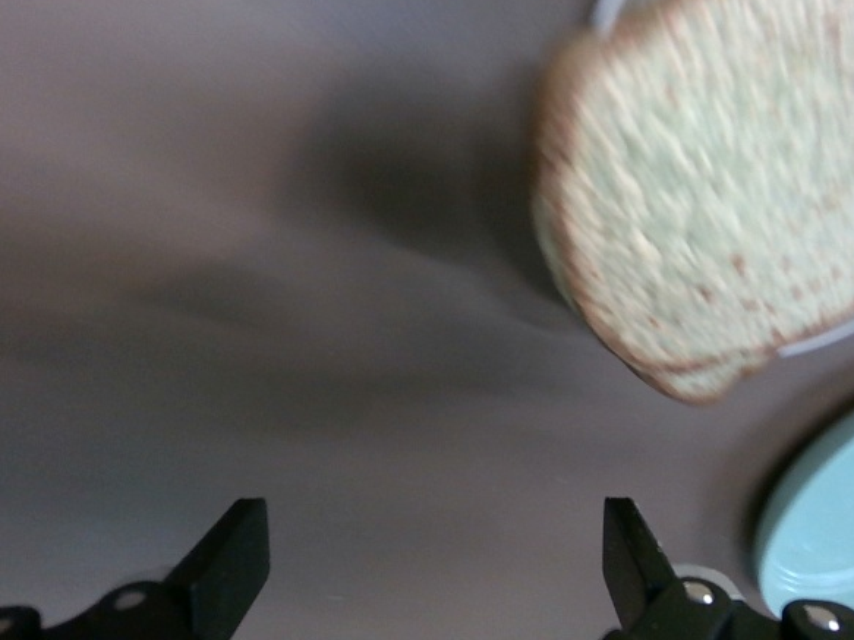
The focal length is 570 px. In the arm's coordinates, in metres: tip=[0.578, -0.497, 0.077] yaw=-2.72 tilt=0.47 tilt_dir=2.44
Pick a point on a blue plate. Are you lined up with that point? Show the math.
Blue plate: pixel (847, 529)
Where the gripper would land: (404, 350)
Offset right in the image ≈ 0.263 m
Offset up in the image ≈ -0.172 m
Image right, in the arm's axes = (cos(yaw), sin(yaw)) = (cos(-2.72), sin(-2.72)) = (-0.912, -0.409)
Image up, in the arm's axes = (-sin(yaw), cos(yaw)) = (0.409, -0.912)
Move = offset right × image right + offset up × image up = 0.263 × (-0.912, -0.409) + (-0.172) × (0.409, -0.912) = (-0.310, 0.049) m
Target = tip + move = (0.578, -0.497) + (-0.310, 0.049) = (0.268, -0.448) m
Length of the move = √((-0.310)² + 0.049²) = 0.314 m
Lined up (within 0.02 m)? 0.314 ≥ 0.02, so no
